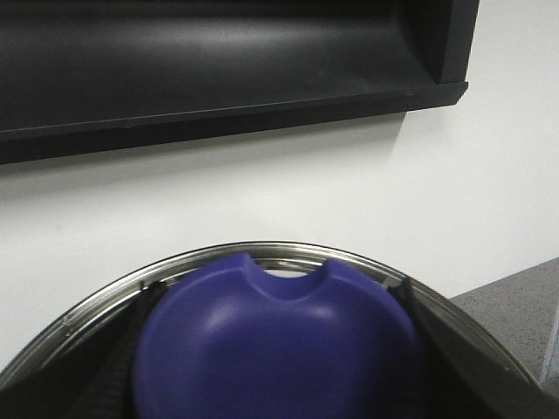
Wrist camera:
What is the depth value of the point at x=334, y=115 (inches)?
14.1 inches

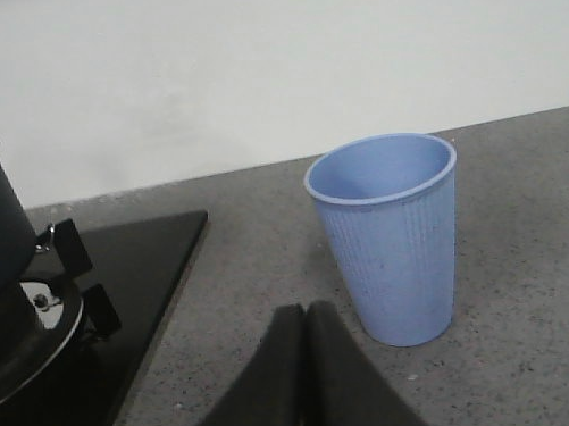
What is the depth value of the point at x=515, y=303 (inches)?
13.0 inches

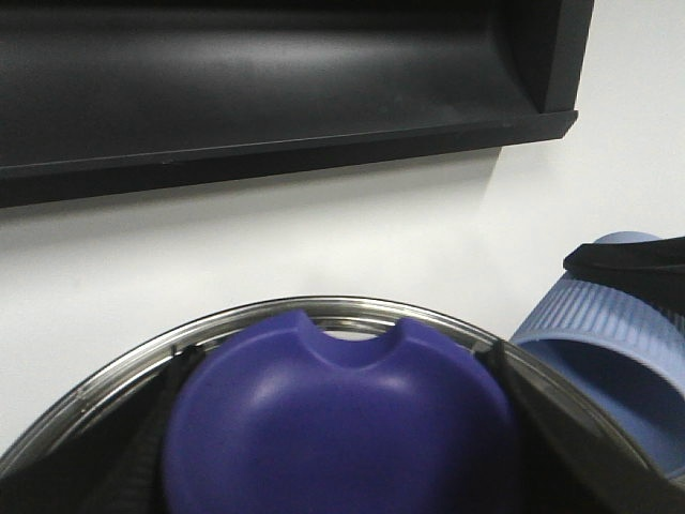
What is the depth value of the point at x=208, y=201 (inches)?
14.6 inches

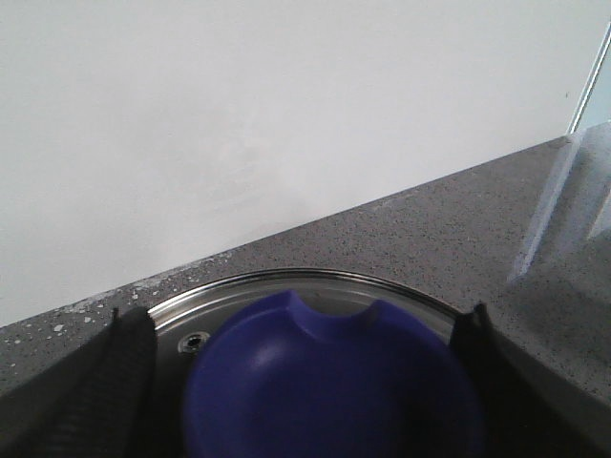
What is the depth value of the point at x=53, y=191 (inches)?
12.2 inches

